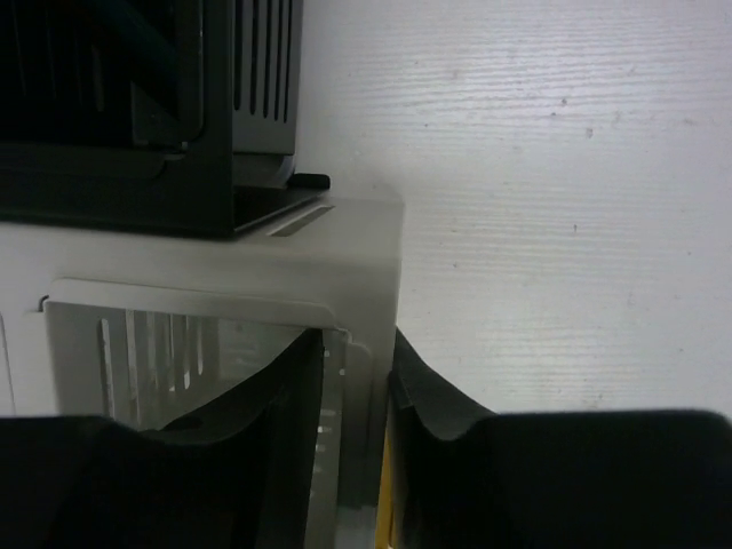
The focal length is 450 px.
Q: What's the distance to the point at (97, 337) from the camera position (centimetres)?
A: The camera is 13.5 cm from the point at (97, 337).
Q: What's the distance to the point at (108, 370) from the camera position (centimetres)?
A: The camera is 14.2 cm from the point at (108, 370).
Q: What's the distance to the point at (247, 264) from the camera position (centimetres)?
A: The camera is 10.6 cm from the point at (247, 264).
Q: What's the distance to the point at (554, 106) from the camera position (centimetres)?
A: The camera is 20.4 cm from the point at (554, 106).
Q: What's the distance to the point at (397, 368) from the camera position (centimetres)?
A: The camera is 10.3 cm from the point at (397, 368).
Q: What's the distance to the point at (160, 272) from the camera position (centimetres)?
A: The camera is 10.8 cm from the point at (160, 272).
